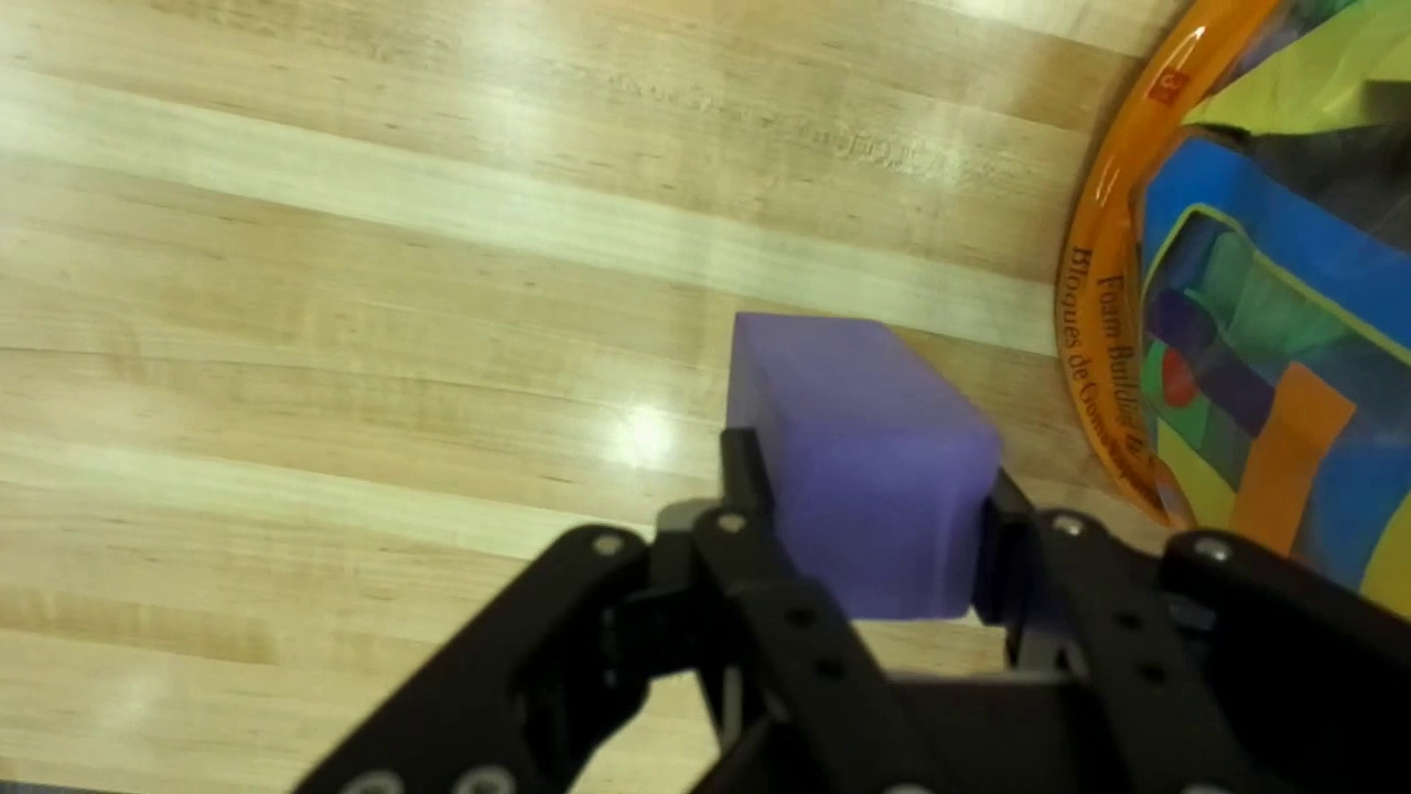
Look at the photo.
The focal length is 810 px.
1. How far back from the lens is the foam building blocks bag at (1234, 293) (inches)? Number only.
8.3
